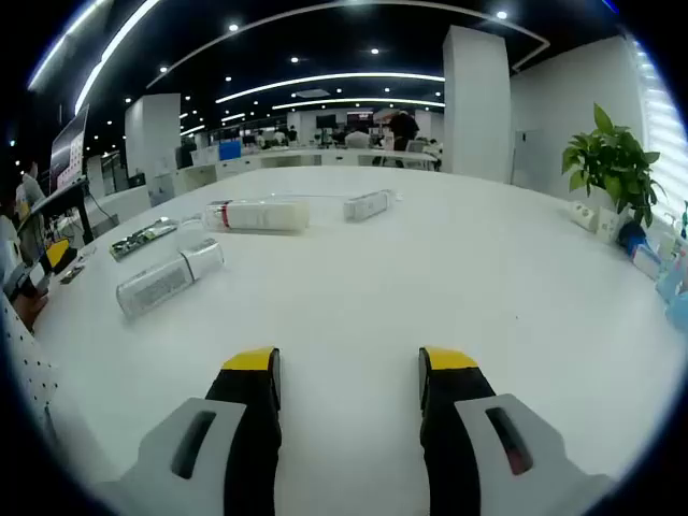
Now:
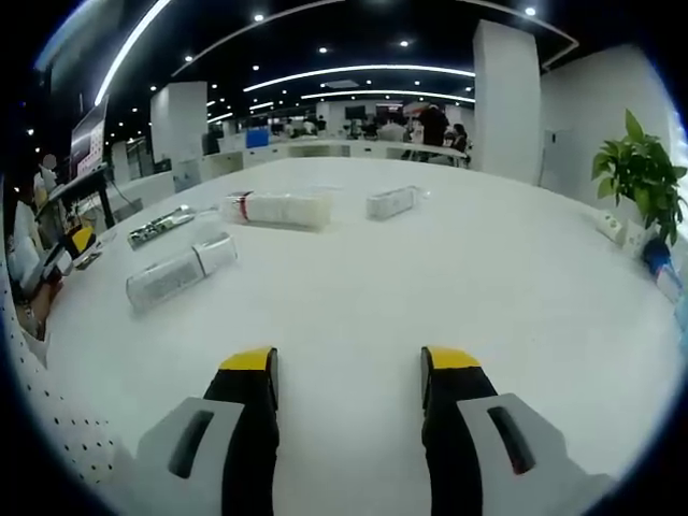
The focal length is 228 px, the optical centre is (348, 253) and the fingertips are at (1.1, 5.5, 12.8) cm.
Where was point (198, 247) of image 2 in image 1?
[186, 253]
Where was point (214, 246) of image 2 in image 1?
[202, 252]
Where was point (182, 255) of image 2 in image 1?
[171, 261]
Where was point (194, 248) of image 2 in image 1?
[182, 254]
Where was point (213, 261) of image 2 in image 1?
[201, 267]
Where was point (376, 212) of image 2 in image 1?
[353, 214]
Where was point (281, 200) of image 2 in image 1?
[260, 207]
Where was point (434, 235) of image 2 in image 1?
[409, 237]
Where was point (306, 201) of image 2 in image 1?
[286, 206]
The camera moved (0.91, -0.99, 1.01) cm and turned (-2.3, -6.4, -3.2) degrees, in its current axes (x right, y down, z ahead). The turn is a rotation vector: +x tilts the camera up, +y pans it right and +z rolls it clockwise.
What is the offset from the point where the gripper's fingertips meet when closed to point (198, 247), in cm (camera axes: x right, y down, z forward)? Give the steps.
Match in image 1: (186, 253)
Lens distortion: too large to triangulate
Depth by eye ≈ 19.3 cm
Right of the camera ≈ -15.1 cm
Down from the camera ≈ -0.5 cm
From the fingertips = (right, down, depth) - fingertips = (-15.1, -0.5, 19.3) - (1.1, 5.5, 12.8) = (-16.2, -6.0, 6.5) cm
If I closed now, would that point be between the fingertips? no
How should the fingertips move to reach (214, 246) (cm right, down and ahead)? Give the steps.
Match in image 1: (202, 252)
Lens distortion: too large to triangulate
Depth by eye ≈ 20.3 cm
Right of the camera ≈ -13.6 cm
Down from the camera ≈ -0.7 cm
From the fingertips = (right, down, depth) - fingertips = (-13.6, -0.7, 20.3) - (1.1, 5.5, 12.8) = (-14.7, -6.2, 7.5) cm
If I closed now, would that point be between the fingertips? no
